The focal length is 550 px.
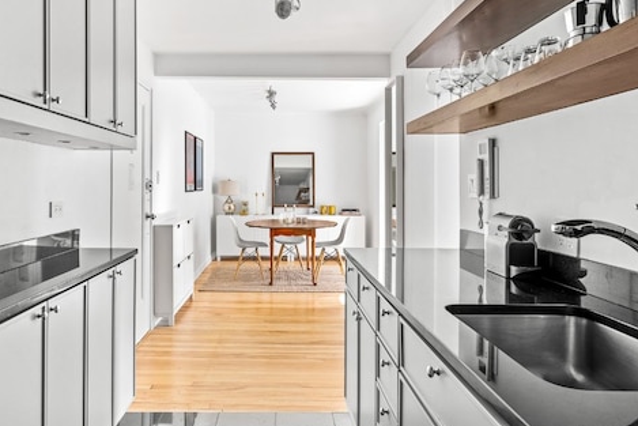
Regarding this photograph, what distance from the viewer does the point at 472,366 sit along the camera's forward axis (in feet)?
3.40

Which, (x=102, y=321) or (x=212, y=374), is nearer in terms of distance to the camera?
(x=102, y=321)

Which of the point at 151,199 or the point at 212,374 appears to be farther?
the point at 151,199

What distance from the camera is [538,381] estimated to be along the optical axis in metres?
0.95

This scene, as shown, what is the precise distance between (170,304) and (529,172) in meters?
3.44

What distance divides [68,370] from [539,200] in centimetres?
183

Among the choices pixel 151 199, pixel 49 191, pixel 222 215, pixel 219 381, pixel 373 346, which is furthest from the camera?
pixel 222 215

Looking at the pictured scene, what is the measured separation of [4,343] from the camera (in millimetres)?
1420

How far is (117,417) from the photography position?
249cm

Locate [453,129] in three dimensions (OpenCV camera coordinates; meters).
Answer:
(0.65, -0.40, 2.69)

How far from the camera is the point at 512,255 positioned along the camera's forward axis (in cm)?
202

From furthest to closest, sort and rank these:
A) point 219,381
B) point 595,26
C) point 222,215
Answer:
point 222,215
point 219,381
point 595,26

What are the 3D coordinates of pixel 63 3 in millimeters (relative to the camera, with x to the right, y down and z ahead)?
(-935, -766, 1922)

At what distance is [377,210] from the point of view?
8.37 metres

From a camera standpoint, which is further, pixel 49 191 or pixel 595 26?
pixel 49 191

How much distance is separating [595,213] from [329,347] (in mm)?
2720

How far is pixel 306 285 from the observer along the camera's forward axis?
6.62 meters

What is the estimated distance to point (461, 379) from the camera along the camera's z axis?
1.10 metres

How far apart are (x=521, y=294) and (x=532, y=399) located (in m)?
0.88

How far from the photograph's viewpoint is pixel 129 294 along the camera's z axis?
8.99 ft

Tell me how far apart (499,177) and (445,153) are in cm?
116

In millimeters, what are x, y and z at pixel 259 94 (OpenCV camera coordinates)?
(-794, -1563, 7158)

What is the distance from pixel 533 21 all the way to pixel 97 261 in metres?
1.98
